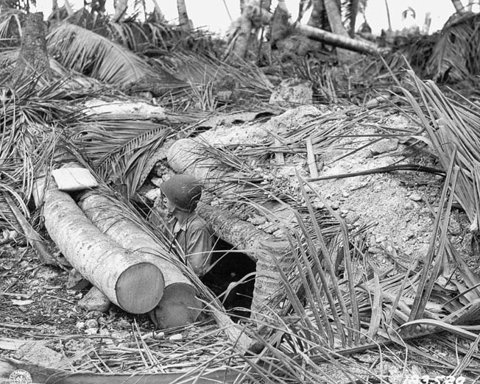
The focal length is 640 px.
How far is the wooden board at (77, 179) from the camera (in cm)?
541.2
